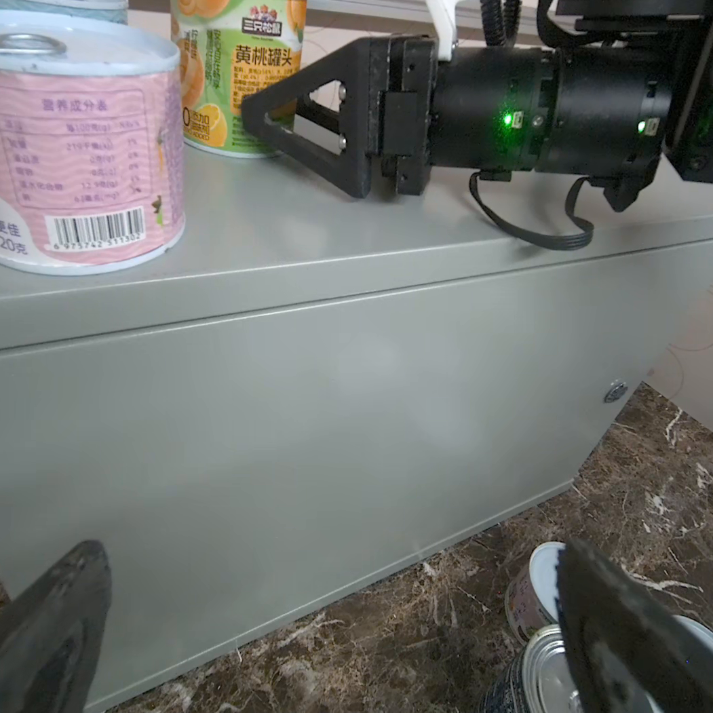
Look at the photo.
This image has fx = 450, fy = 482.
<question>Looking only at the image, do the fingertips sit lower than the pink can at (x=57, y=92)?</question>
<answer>Yes.</answer>
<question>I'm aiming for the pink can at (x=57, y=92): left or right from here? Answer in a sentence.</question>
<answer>To reach the pink can at (x=57, y=92), the hand has to go left.</answer>
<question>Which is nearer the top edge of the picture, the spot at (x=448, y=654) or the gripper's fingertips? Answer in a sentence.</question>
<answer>The gripper's fingertips are nearer the top of the picture than the spot at (x=448, y=654).</answer>
